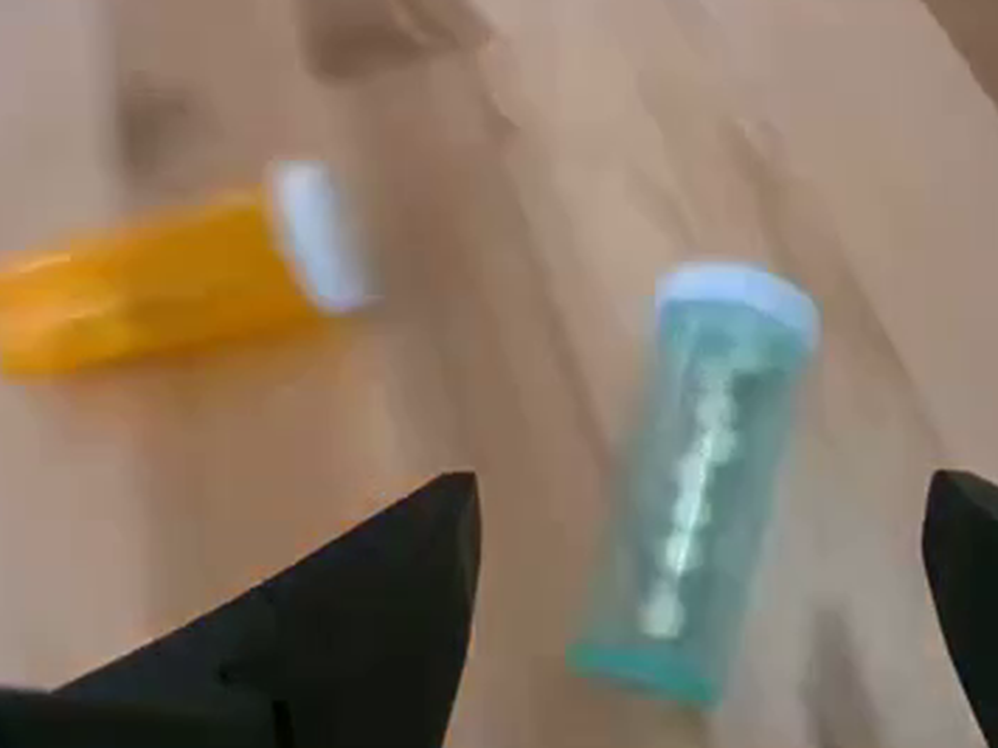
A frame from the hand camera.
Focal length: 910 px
Turn this photo 90° to the right: does the toppled teal bottle seen at (690, 485) end up above or below the orange bottle seen at (158, 282)? Format: JSON
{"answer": "below"}
Calling sorted(objects, key=lambda o: o.y) on pixel coordinates with y pointing down, which is first, the orange bottle seen at (158, 282) or the toppled teal bottle seen at (690, 485)? Format: JSON
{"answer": "the orange bottle"}
If this photo were rotated 90 degrees counterclockwise, would the orange bottle seen at (158, 282) be below or above the toppled teal bottle seen at (690, 485)? Format: JSON
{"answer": "below"}
